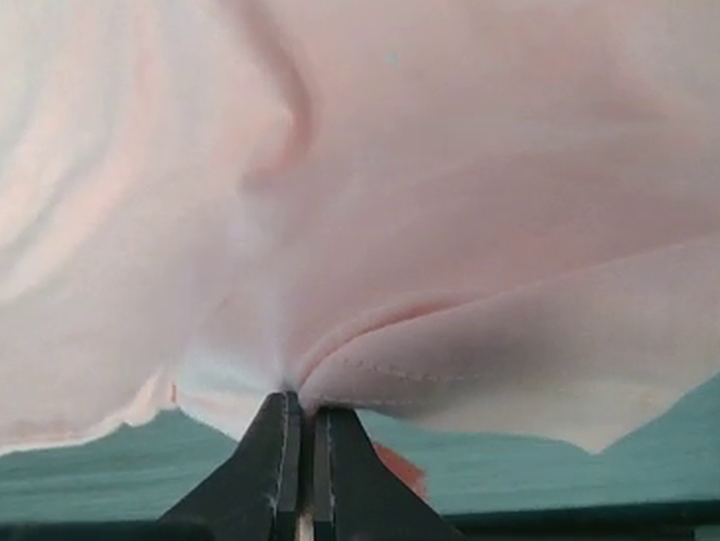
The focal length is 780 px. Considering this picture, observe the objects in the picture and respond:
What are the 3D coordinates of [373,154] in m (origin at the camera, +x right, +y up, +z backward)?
(0.005, 0.043, -0.294)

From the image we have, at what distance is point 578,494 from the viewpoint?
302 mm

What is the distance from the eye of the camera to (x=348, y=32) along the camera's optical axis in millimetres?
284

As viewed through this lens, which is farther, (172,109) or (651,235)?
(172,109)

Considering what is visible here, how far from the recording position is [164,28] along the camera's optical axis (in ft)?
0.991

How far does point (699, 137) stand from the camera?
0.257 meters

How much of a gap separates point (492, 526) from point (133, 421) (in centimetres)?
17.0

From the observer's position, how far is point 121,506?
0.376 metres

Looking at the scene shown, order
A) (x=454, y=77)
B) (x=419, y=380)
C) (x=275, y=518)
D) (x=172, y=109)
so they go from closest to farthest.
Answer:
1. (x=275, y=518)
2. (x=419, y=380)
3. (x=454, y=77)
4. (x=172, y=109)

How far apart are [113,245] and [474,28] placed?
0.174 meters

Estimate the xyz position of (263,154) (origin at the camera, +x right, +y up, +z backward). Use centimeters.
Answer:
(-3.8, 4.4, -30.3)

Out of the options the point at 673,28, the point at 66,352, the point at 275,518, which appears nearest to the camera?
the point at 275,518

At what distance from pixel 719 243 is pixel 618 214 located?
33 mm

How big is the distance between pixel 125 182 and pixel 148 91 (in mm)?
39

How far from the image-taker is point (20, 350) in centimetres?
36.3

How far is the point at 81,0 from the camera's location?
1.024ft

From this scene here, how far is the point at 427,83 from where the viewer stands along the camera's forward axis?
282 millimetres

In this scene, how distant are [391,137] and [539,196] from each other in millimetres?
58

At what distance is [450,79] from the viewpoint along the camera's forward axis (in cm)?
27.9

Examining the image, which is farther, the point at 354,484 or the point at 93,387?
the point at 93,387

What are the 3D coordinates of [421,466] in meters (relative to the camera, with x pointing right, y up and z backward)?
(0.025, -0.082, -0.319)

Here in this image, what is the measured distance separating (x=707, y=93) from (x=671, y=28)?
0.077 feet

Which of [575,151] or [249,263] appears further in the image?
[249,263]
